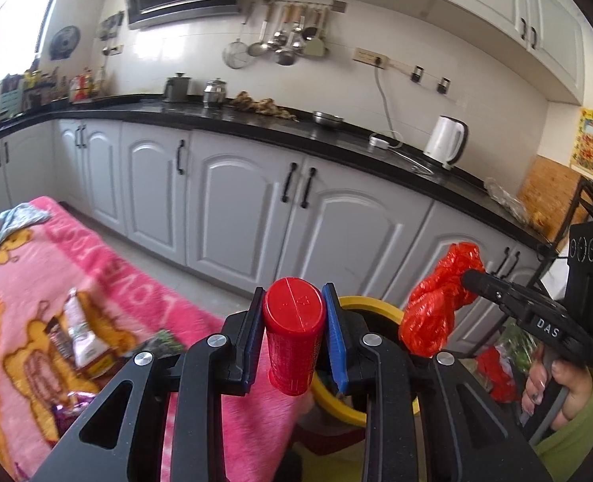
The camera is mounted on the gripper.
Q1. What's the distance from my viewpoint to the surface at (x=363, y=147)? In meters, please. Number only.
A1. 0.717

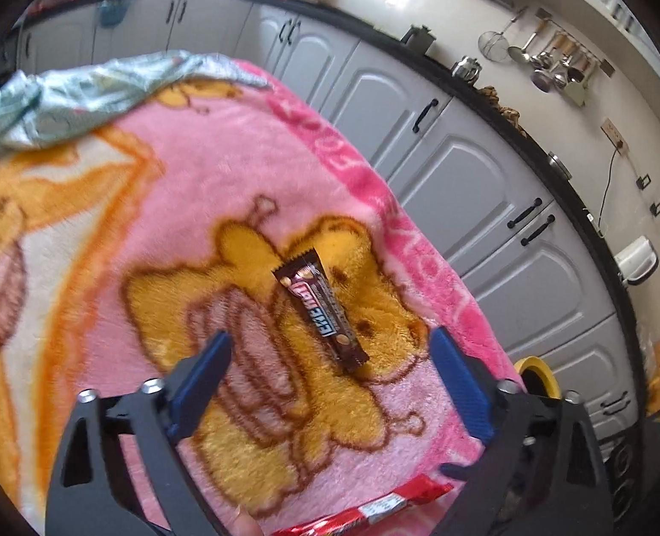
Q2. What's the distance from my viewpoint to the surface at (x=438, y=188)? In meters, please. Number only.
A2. 0.717

